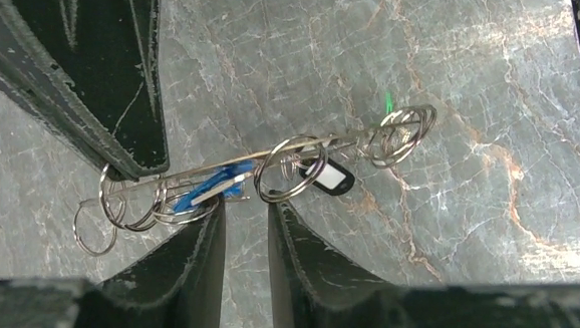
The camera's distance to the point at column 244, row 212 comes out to 339 millimeters.
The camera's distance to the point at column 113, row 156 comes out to 99 millimeters.
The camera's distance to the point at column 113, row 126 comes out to 97 millimeters.
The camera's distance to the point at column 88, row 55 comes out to 93 millimeters.
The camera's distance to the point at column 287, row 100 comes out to 324 millimeters.
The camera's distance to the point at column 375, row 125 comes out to 303 millimeters.
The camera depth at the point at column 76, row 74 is 89 millimeters.
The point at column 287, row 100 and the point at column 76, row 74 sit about 241 millimeters from each other.
